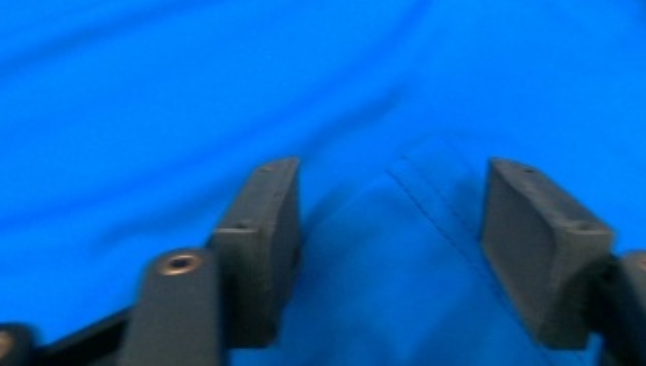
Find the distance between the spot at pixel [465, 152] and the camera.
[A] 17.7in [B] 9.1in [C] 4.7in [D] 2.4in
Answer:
C
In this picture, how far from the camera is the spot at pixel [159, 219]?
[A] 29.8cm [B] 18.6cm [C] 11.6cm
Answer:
C
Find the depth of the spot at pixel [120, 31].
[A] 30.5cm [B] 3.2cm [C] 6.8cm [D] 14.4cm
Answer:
D
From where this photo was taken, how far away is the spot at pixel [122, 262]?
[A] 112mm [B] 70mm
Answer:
A
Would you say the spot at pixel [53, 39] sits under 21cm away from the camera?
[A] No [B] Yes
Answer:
B
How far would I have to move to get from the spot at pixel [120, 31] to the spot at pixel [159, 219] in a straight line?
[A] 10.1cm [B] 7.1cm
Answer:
B
